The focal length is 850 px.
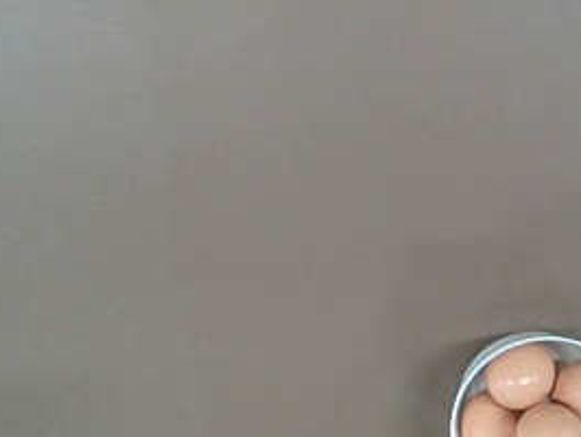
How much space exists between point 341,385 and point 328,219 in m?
0.115

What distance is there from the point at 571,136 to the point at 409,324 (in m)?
0.164

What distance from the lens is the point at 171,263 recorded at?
0.569m

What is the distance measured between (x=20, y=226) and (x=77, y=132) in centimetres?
7.4

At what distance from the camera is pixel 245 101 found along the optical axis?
0.546 metres

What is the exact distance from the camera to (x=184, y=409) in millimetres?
588

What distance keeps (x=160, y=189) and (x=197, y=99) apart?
0.210ft

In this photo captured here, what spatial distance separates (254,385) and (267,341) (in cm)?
3.2

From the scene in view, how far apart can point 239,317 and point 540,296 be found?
202 millimetres

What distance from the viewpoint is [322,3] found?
532 millimetres

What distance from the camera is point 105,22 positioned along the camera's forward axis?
1.778 ft

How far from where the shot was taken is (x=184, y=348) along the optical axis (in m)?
0.580

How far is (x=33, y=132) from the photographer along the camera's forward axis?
1.829 ft

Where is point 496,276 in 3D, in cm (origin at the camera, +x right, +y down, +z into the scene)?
(13.8, 3.8, 55.9)

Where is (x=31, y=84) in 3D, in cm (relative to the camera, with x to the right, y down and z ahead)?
(-16.6, -8.7, 55.2)

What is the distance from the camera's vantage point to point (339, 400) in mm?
581

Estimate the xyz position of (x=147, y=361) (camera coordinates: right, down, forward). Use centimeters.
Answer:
(-9.6, 9.6, 58.3)

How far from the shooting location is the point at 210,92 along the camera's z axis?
547 millimetres
